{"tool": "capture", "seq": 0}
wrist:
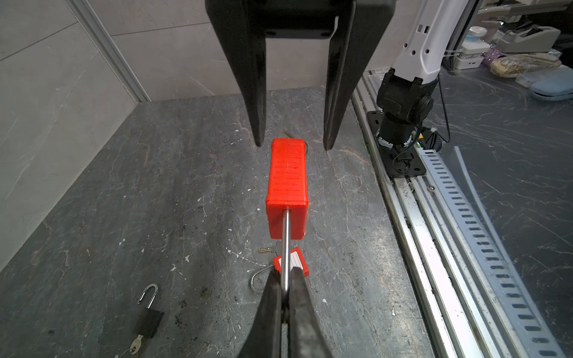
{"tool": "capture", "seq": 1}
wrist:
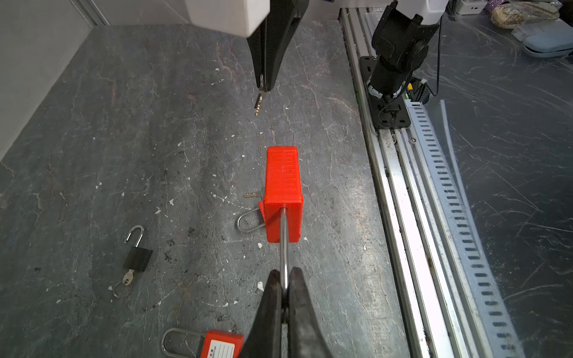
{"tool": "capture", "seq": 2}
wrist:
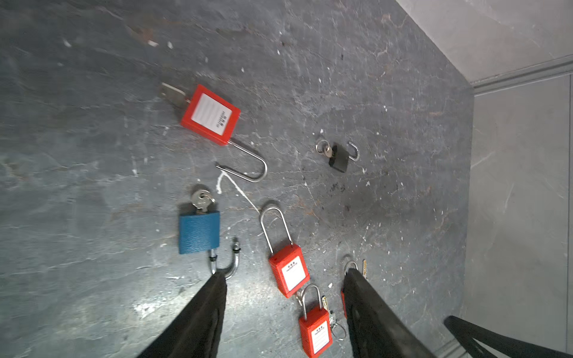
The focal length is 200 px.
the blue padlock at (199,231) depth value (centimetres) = 19.5
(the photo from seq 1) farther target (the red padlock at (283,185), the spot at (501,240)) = spot at (501,240)
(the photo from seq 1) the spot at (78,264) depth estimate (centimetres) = 30.2
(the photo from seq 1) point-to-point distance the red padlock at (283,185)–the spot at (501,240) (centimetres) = 40.0
